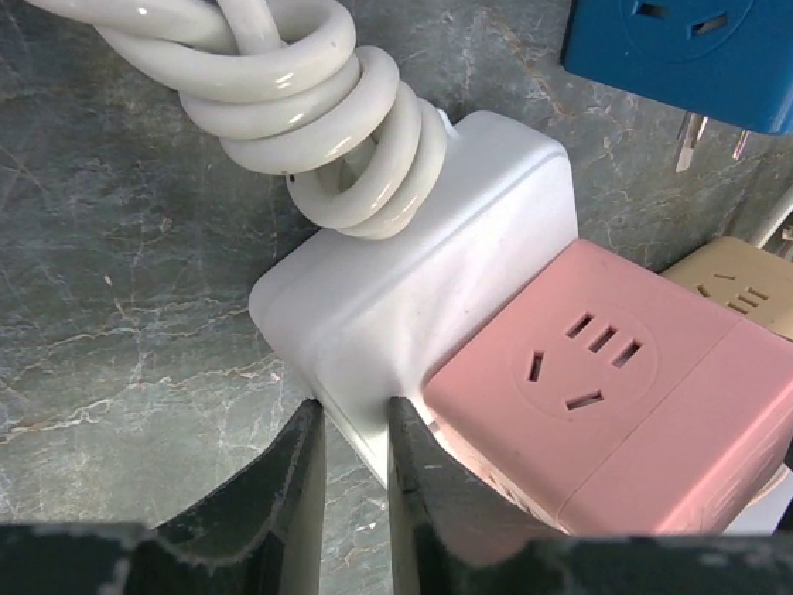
(1) how far forward along the gripper's pointing direction is the blue cube plug relative to the finger tips
A rough figure will do.
Solution: Approximately 3 centimetres
(2) Is the blue cube plug within 4.7 centimetres of the gripper's line of approach? True or false?
Solution: False
(3) Depth of the pink adapter from the viewer? A rough figure will do.
Solution: Approximately 13 centimetres
(4) Quick one: is the pink adapter leftward of the tool tip? True or false?
Solution: False
